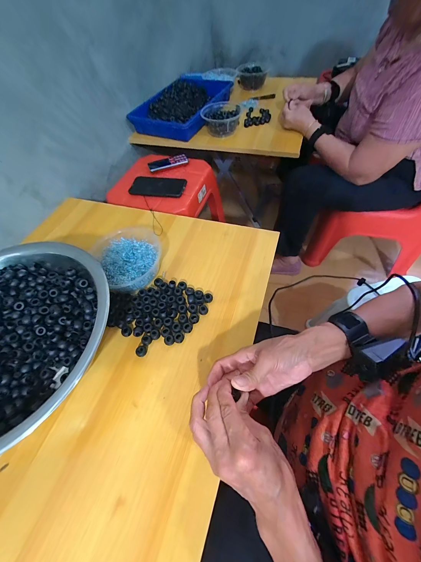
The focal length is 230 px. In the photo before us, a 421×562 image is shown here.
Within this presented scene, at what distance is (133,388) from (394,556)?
12.69 inches

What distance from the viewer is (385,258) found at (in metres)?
0.951

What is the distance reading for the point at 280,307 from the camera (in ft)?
3.089

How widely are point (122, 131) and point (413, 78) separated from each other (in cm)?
76.6

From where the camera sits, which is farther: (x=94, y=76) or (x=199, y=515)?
(x=94, y=76)

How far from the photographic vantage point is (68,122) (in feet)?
1.882

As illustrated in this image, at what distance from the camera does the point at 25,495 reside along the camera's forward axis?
0.307 metres

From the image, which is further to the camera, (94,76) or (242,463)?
(94,76)

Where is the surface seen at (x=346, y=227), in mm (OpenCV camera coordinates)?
(485, -190, 823)

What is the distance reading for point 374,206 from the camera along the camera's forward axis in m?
0.726

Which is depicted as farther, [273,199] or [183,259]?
[273,199]

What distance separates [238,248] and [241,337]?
197 mm

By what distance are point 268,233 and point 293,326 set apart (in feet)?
1.758

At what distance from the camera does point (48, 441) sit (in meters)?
0.347

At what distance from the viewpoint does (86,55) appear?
582 mm

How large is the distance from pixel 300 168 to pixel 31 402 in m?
0.813

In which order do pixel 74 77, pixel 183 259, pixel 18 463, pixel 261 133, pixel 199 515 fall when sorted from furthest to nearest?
pixel 261 133, pixel 74 77, pixel 183 259, pixel 18 463, pixel 199 515

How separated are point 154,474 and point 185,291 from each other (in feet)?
0.875

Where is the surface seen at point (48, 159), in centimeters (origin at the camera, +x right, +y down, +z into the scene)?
(-39.2, -29.4, 55.7)

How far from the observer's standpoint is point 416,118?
19.15 inches

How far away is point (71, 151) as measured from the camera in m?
0.602

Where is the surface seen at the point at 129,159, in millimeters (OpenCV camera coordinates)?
(-288, -429, 819)

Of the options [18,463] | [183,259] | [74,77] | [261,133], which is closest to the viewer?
[18,463]
